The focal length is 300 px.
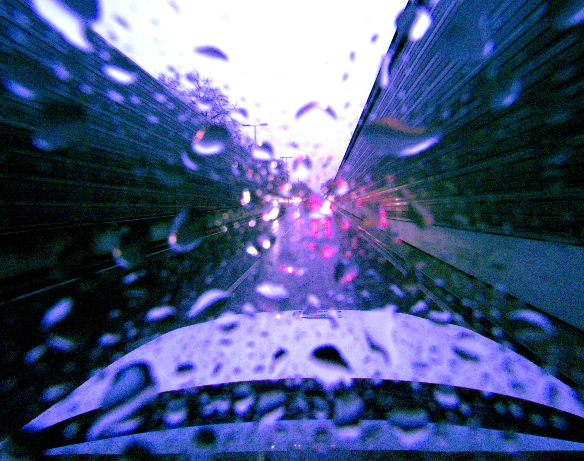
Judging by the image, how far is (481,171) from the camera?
4.42 m

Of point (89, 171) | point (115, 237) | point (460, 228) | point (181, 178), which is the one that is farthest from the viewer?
point (181, 178)

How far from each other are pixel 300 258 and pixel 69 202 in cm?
556

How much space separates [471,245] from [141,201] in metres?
9.53

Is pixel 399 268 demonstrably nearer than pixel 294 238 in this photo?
Yes

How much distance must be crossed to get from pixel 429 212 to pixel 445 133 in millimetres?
2040

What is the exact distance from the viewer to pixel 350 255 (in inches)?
312

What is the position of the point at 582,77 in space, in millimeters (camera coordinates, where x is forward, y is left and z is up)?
(2507, -2779, 1430)

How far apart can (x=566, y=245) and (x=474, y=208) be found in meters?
1.95

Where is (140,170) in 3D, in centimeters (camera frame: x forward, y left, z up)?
(981, 486, 194)

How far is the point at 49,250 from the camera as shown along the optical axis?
656cm

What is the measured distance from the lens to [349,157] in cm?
2536

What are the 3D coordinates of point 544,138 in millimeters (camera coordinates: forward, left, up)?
(3064, -2853, 1008)

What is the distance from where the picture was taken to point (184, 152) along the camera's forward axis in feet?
42.3

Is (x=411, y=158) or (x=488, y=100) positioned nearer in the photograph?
(x=488, y=100)

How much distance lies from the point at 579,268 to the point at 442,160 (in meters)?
3.59

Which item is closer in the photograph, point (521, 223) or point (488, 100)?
point (521, 223)

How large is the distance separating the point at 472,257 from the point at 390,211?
5952mm

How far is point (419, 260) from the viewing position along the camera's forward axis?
649 cm

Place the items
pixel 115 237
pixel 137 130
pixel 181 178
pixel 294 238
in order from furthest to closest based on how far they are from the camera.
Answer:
1. pixel 181 178
2. pixel 294 238
3. pixel 137 130
4. pixel 115 237

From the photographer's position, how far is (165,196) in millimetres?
11383

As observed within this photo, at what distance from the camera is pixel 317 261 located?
7.41 metres

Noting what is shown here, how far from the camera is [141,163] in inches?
390
